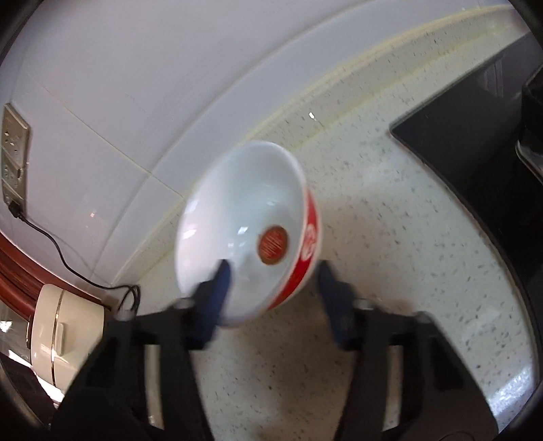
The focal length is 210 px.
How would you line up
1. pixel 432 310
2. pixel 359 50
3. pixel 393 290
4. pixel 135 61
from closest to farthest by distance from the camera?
pixel 432 310 → pixel 393 290 → pixel 135 61 → pixel 359 50

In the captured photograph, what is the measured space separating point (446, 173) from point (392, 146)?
0.182 ft

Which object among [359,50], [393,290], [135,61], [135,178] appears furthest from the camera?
[135,178]

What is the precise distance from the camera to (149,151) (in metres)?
0.202

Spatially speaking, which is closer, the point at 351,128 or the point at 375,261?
the point at 375,261

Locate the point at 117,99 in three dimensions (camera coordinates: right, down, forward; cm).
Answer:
(-16.5, -12.1, 15.1)

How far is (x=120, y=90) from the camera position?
0.146m

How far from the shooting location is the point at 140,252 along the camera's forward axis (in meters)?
0.299

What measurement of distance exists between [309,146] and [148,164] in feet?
0.611

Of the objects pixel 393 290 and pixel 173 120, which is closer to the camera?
pixel 393 290

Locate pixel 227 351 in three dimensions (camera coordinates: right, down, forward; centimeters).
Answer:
(-3.7, 11.3, 14.2)

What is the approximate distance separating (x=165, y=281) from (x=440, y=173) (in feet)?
1.114

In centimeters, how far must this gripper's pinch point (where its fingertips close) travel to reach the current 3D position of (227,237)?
4.5

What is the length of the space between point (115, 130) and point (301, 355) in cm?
27.6

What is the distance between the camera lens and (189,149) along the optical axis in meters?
0.212

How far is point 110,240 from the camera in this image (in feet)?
0.916

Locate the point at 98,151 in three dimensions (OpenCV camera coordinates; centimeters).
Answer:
(-21.5, -7.6, 18.2)

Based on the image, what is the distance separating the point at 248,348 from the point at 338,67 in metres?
0.270

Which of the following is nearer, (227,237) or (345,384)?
(345,384)

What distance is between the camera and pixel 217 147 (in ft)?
0.710

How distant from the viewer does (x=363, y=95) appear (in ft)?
0.593

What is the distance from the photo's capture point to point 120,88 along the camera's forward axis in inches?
5.69

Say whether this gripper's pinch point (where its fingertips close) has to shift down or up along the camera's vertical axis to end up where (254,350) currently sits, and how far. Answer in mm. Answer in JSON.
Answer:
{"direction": "down", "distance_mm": 64}

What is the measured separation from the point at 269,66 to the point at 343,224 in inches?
6.29

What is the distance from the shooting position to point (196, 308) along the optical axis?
0.072m

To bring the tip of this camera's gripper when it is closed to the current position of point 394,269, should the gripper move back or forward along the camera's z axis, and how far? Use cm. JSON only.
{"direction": "back", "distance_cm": 2.7}

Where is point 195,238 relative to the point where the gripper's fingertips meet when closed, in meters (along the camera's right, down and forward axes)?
(-0.058, -0.018, 0.016)
